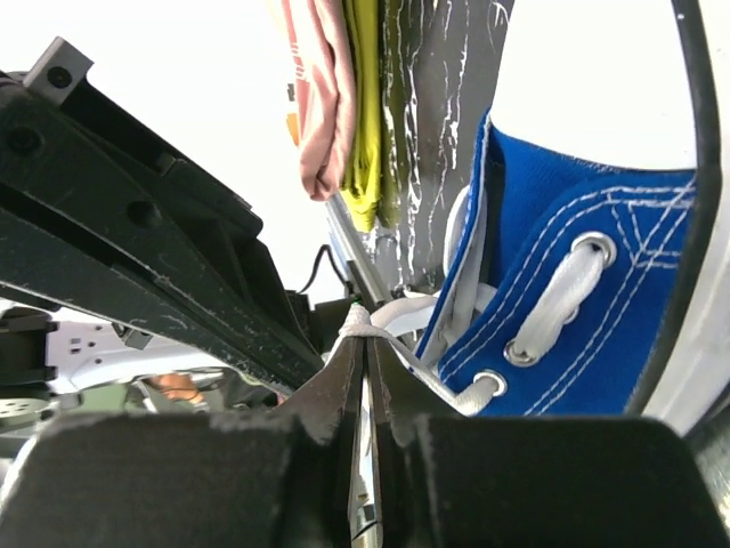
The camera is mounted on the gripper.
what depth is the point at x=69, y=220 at 12.8 centimeters
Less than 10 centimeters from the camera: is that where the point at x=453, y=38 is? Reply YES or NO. NO
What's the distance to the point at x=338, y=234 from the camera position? 72.2 centimeters
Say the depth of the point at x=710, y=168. 8.1 centimeters
